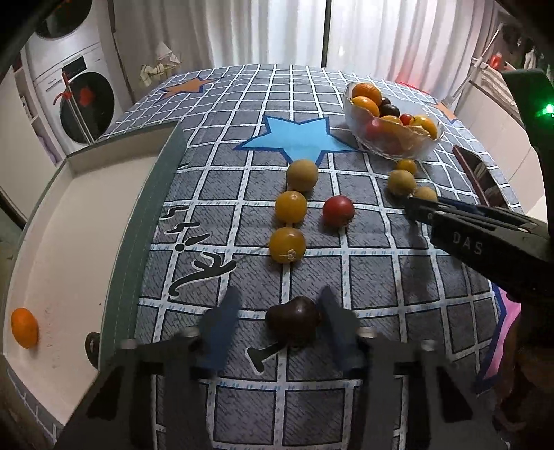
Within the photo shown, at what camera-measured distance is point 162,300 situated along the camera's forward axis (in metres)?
0.120

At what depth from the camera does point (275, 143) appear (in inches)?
8.18

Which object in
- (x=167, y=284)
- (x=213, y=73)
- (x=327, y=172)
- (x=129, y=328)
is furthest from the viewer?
(x=213, y=73)

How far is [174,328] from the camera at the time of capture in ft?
0.364

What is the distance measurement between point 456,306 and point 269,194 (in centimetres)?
17.6

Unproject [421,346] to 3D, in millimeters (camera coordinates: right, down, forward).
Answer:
(56, 43, 62)

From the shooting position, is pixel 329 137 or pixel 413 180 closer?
pixel 413 180

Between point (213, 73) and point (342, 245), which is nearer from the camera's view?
point (342, 245)

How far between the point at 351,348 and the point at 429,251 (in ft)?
0.394

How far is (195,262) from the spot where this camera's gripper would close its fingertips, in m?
0.059

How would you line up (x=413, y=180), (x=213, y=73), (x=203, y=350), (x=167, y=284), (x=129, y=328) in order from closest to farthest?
(x=203, y=350)
(x=129, y=328)
(x=167, y=284)
(x=413, y=180)
(x=213, y=73)

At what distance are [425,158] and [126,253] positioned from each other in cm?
31.6

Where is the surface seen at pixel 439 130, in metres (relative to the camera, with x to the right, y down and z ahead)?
(0.184, -0.122, 0.172)

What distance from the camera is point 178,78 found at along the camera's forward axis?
0.396 metres

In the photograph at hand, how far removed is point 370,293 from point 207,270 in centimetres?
10.7

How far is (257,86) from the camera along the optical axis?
0.316 meters

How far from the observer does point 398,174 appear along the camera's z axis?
157mm

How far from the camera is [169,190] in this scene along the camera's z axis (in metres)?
0.172

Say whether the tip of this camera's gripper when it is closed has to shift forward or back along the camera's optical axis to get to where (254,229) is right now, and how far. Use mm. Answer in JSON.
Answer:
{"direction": "forward", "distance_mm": 20}

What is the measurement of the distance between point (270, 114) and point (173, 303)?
0.247 meters

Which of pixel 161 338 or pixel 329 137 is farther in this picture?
pixel 329 137

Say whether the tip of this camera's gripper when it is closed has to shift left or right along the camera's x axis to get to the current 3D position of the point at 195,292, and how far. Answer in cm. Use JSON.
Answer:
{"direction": "left", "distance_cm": 5.3}

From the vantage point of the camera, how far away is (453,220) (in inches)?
3.24

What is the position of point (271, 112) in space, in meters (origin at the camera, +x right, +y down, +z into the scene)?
(-0.011, -0.165, 0.250)

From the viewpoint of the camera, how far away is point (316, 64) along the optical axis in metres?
1.084

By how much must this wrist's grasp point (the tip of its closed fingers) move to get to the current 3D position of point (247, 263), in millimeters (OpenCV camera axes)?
(-20, -17, 6)

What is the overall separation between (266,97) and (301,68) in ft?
0.767
